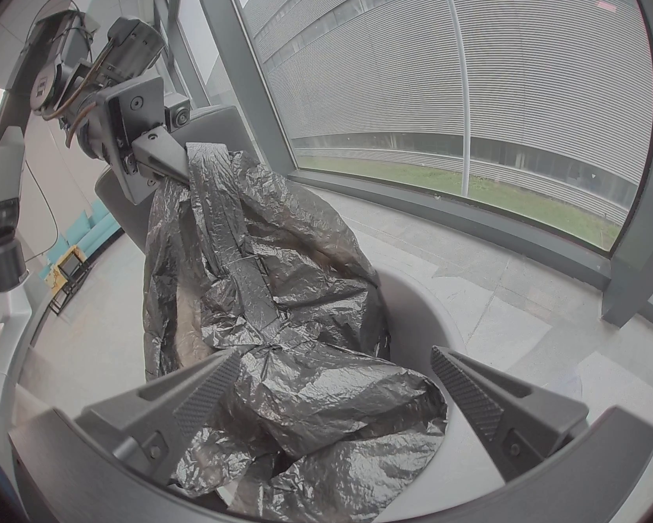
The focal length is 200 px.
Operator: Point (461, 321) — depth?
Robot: 334 millimeters.
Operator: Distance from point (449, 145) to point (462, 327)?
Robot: 446 millimeters.
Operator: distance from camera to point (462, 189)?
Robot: 485 millimeters.
